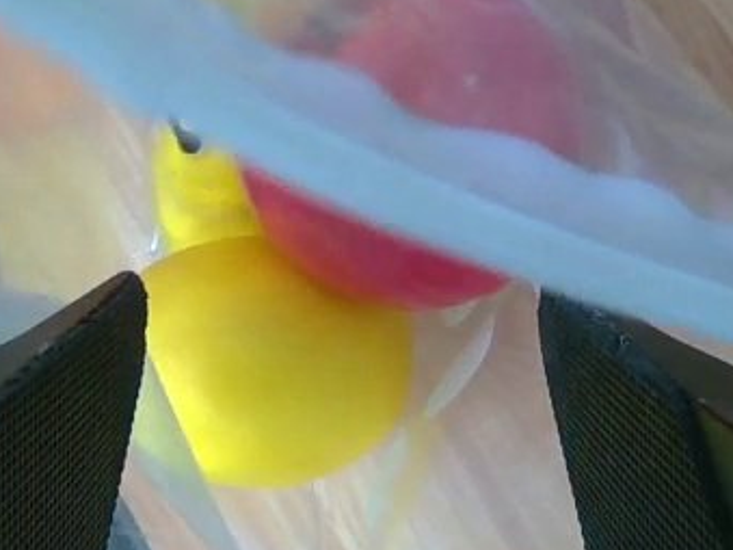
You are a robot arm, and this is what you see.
The side-to-side move that centers the gripper on the fruit located at <284, 373> is 0.6 in to the left.
The axial distance from the jaws to the fruit located at <284, 373> is 0.6 in.
